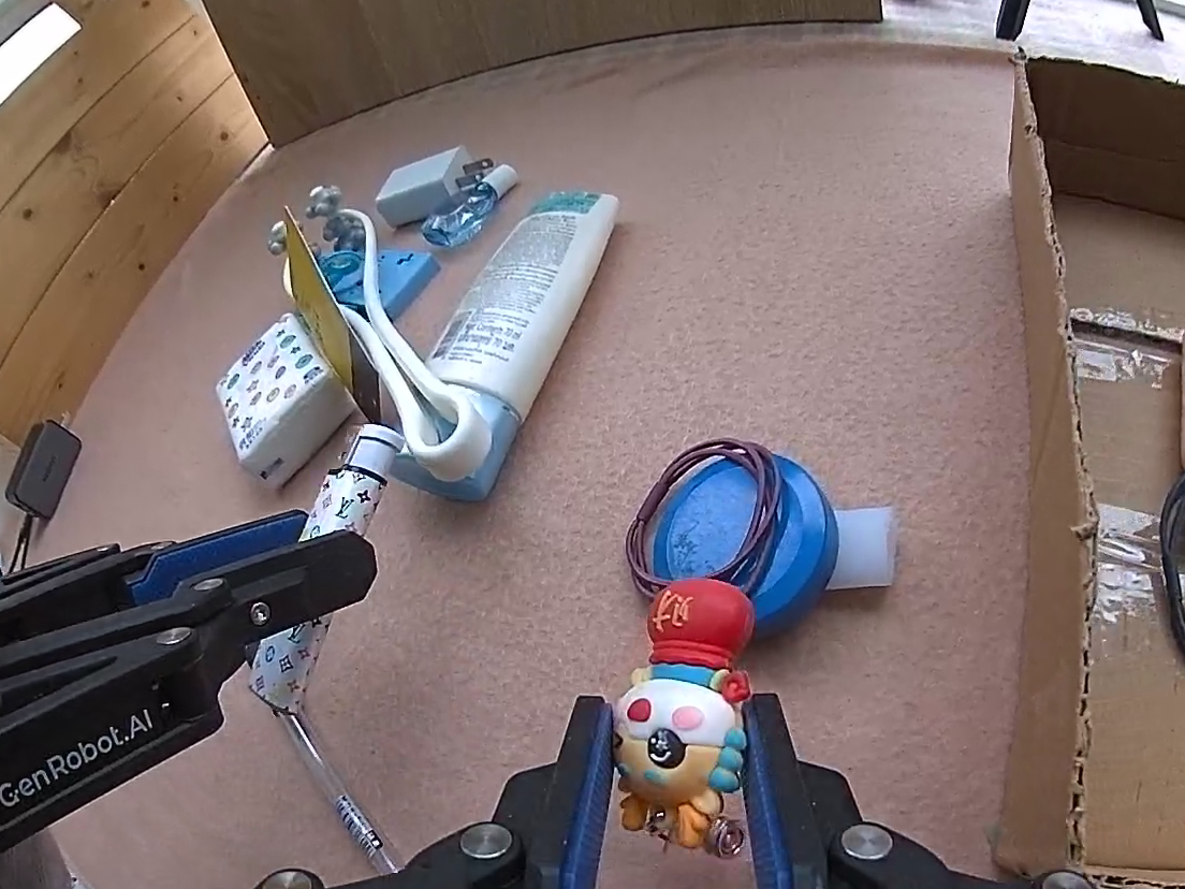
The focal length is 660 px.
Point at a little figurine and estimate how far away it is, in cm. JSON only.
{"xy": [679, 741], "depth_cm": 10.7}
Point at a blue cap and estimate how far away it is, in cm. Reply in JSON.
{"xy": [703, 519], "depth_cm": 17.4}
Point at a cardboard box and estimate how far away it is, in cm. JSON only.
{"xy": [1162, 819], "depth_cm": 12.0}
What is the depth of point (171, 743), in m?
0.08
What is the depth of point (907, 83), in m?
0.26
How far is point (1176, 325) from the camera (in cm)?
17.1
